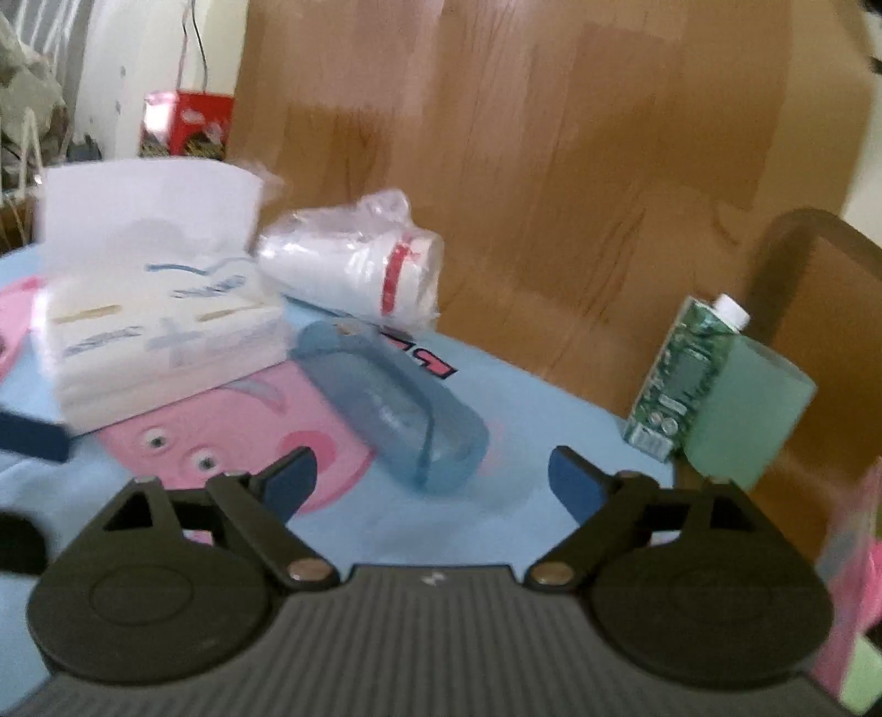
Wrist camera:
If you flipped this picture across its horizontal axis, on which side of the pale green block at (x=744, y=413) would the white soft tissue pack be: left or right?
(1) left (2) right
1

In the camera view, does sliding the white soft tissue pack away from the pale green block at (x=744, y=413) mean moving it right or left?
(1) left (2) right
1

